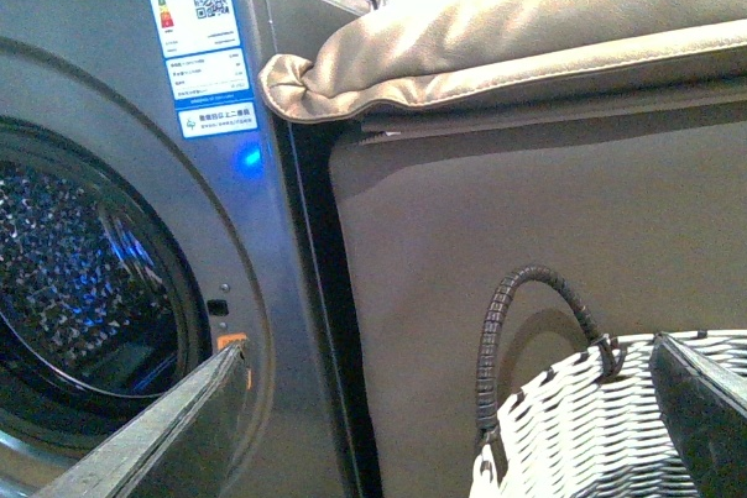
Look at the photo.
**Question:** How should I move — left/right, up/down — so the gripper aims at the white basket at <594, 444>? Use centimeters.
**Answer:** 14.6 to the right, then 26.0 down

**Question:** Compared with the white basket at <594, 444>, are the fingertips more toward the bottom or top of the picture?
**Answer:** top

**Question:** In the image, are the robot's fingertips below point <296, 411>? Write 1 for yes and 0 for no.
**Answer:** 0

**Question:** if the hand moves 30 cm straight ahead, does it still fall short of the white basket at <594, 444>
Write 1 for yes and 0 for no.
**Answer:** 0

